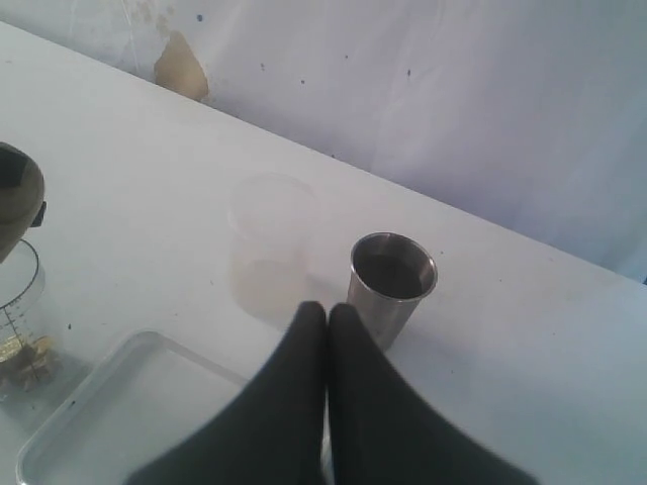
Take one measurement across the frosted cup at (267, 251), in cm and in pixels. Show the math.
Actual size: about 16.8 cm
Edges: (258, 316), (279, 174)
Apparent size = sqrt((279 - 258)^2 + (316 - 174)^2) = 144 px
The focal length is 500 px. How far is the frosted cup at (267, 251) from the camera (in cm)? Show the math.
Distance from the camera = focal length * actual size / apparent size = 500 * 16.8 / 144 = 58.3 cm
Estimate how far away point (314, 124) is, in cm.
85.3
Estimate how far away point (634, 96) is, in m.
0.625
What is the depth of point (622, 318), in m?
0.664
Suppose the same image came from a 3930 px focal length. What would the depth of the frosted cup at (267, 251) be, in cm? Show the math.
Distance from the camera = focal length * actual size / apparent size = 3930 * 16.8 / 144 = 458.5 cm
